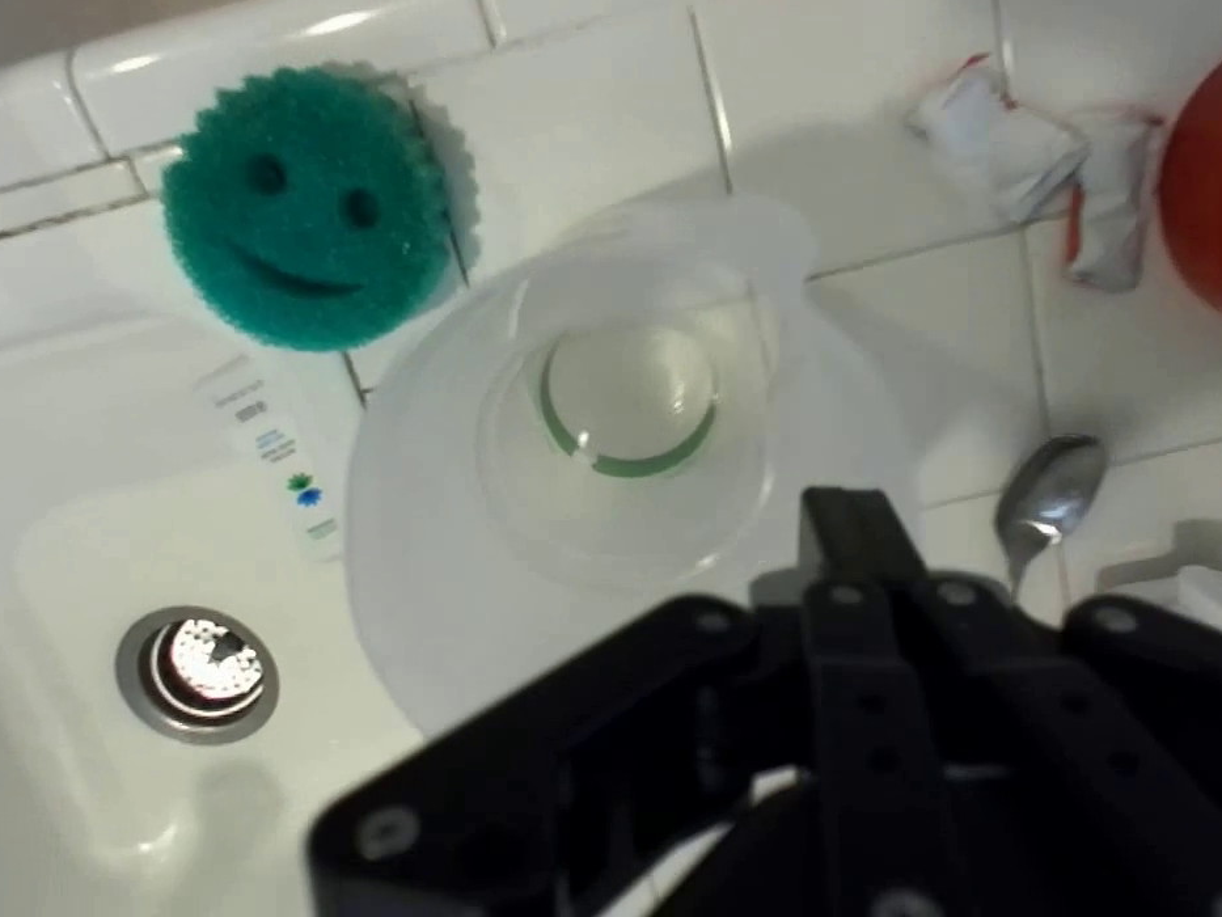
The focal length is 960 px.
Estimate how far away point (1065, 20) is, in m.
0.361
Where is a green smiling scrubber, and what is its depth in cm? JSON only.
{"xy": [304, 201], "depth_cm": 33.9}
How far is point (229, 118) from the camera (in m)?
0.328
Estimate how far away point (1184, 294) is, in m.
0.396
